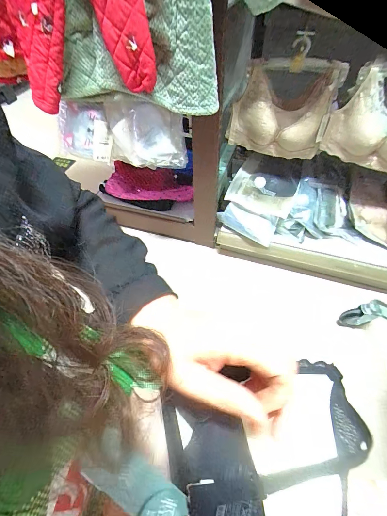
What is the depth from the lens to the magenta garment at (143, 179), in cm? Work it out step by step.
Opposite edges: (105, 182), (193, 196)
True span across the line of sight ≈ 36.6 cm
Span in the image = √((193 − 105)² + (196 − 182)²) = 89 px
Focal length ≈ 270 px
Distance = focal length × true span ÷ span in the image = 270 × 36.6 ÷ 89 = 111.0 cm
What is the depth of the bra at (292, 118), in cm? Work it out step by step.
Opposite edges: (329, 68), (308, 159)
True span across the line of sight ≈ 29.2 cm
Span in the image = √((329 − 308)² + (159 − 68)²) = 93 px
Distance = focal length × true span ÷ span in the image = 270 × 29.2 ÷ 93 = 84.8 cm
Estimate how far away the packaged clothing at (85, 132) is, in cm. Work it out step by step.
Opposite edges: (85, 102), (85, 158)
True span across the line of sight ≈ 16.3 cm
Span in the image = 158 − 102 = 56 px
Distance = focal length × true span ÷ span in the image = 270 × 16.3 ÷ 56 = 78.6 cm
